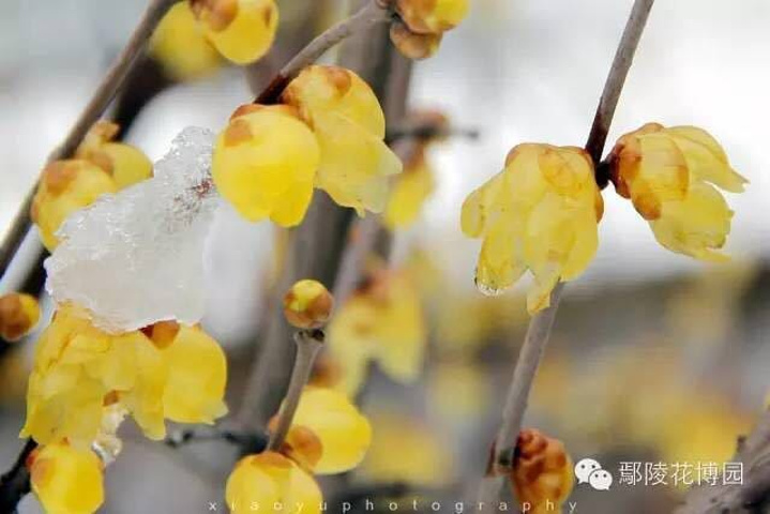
(1) Along its longest axis, how long is the thin twig at [297, 382]? Tell me briefly.
Solution: Estimated 0.016 m.
(2) Check whether the clump of snow measures more than 0.04 m from side to side.
Solution: No.
(3) How far is the thin twig at [297, 382] from where the picture was taken? Tell me briefly.
Solution: Maybe 0.201 m.
(4) Give me the depth of the clump of snow. Tell me briefly.
Solution: 0.211 m from the camera.
